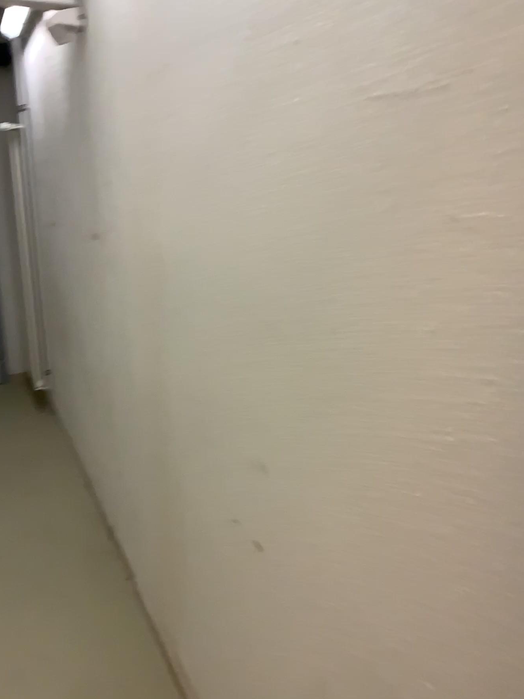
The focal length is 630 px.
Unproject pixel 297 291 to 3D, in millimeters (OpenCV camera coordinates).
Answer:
(56, -92, 999)

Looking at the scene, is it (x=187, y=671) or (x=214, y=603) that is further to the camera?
(x=187, y=671)

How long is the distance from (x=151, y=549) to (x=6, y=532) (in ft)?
3.74

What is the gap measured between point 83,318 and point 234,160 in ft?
6.11

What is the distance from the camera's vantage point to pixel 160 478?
1.87 metres

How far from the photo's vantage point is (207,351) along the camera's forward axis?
4.56 feet

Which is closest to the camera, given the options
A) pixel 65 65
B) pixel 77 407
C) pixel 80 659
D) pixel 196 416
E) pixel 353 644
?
pixel 353 644

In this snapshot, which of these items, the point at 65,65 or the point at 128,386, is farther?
the point at 65,65

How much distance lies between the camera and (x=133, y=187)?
1801 millimetres

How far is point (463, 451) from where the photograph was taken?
2.26ft

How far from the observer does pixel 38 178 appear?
3.49m

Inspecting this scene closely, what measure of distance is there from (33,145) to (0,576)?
7.33 ft

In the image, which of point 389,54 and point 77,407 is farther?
point 77,407

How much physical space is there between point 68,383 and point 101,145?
69.8 inches

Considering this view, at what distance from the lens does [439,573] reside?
2.46 ft

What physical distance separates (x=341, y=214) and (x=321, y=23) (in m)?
0.27

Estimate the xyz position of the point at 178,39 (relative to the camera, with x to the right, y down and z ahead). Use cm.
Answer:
(-18, -66, 135)

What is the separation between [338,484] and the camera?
3.12 feet

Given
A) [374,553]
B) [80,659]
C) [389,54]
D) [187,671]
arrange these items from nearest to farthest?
[389,54]
[374,553]
[187,671]
[80,659]

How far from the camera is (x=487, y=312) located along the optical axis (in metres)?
0.64

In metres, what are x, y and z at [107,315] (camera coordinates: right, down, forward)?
(-0.57, -0.13, 2.33)

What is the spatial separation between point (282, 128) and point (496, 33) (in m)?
0.43

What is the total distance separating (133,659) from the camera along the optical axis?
209cm
